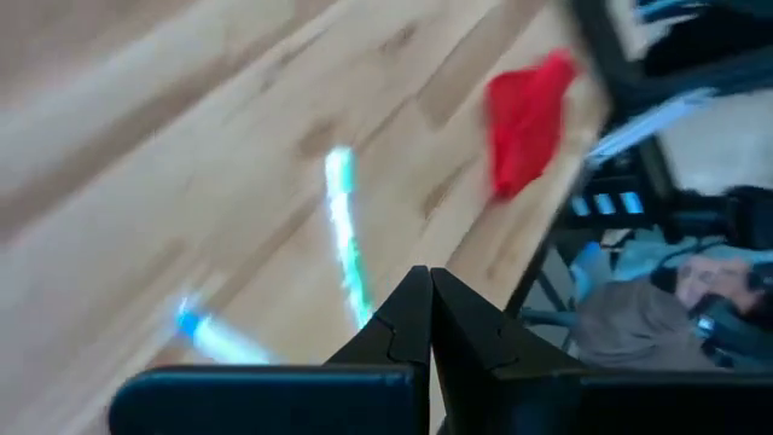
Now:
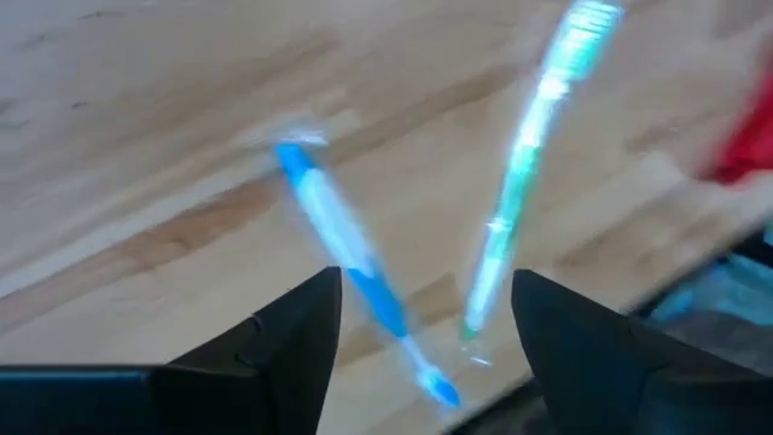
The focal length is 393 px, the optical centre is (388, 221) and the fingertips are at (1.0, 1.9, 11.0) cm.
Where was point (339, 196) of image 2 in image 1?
[232, 329]
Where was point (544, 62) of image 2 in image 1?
[328, 192]
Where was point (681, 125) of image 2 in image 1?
[454, 178]
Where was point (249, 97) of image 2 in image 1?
[141, 297]
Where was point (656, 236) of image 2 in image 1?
[486, 255]
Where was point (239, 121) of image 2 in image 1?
[141, 313]
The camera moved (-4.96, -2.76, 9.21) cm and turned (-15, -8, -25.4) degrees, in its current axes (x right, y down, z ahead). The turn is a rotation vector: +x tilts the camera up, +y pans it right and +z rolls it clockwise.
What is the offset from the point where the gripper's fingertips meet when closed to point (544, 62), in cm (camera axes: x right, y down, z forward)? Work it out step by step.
Same point in image 1: (328, 192)
Lens distortion: small
With the camera's turn undone = (328, 192) rotated by (15, 8, 25.4) degrees = (422, 76)
Shift in x = 422 - 544 = -122 px
Pixels from centre = 422 - 388 = 34 px
Depth = (focal length · move right - pixels from centre · move ahead) / shift = (393 · (-4.96) - 34 · 9.21) / (-122) = (-1949.28 - 313.14) / (-122) = -2262.42 / (-122) = 18.5 cm
Right of the camera = (x - centre x) · depth / focal length = (544 - 388) · 18.5 / 393 = 7.3 cm
Down from the camera = (y - centre y) · depth / focal length = (62 - 221) · 18.5 / 393 = -7.5 cm
Offset = (right, down, depth) - fingertips = (7.3, -7.5, 18.5) - (1.0, 1.9, 11.0) = (6.3, -9.4, 7.5) cm
Would the fingertips close on that exact spot? no
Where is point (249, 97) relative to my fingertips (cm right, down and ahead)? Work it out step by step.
Same point in image 1: (141, 297)
Lens distortion: small, but the point shifts too little to triangulate reliably
Depth ≈ 13.9 cm
Right of the camera = (x - centre x) · depth / focal length = (249 - 388) · 13.9 / 393 = -4.9 cm
Down from the camera = (y - centre y) · depth / focal length = (97 - 221) · 13.9 / 393 = -4.4 cm
Offset = (right, down, depth) - fingertips = (-4.9, -4.4, 13.9) - (1.0, 1.9, 11.0) = (-5.9, -6.3, 2.9) cm
Would the fingertips close on that exact spot? no
